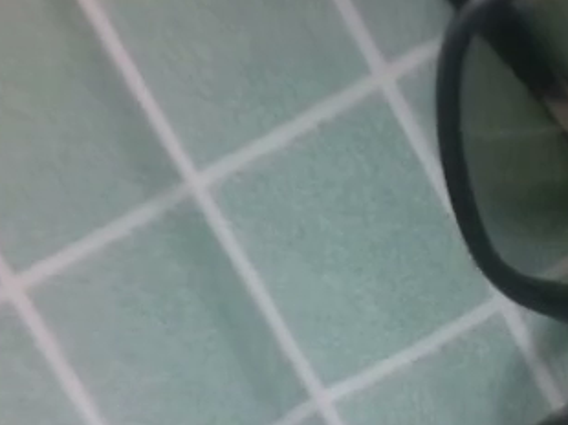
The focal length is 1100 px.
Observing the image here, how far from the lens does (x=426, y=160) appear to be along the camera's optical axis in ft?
0.671

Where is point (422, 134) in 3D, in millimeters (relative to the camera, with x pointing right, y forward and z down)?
(26, 204, -14)

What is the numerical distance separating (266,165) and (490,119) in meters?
0.042

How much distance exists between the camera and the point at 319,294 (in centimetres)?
20.6

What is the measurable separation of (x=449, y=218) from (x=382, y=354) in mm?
29

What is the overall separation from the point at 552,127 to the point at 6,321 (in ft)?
0.351

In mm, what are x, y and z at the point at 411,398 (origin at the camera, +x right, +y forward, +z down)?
(24, 208, 36)

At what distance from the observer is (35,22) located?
0.201 meters

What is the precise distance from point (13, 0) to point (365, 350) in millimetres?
89

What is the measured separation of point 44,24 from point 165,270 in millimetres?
48

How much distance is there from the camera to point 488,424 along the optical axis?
0.209m

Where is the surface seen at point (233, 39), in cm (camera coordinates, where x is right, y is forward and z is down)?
(-0.9, 20.2, -3.1)

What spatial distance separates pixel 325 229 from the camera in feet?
0.672

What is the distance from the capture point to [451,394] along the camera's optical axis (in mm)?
208

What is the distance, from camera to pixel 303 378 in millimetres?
207

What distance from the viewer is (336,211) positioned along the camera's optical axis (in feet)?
0.672

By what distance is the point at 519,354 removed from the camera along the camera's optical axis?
208 mm

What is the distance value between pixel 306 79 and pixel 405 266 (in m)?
0.039
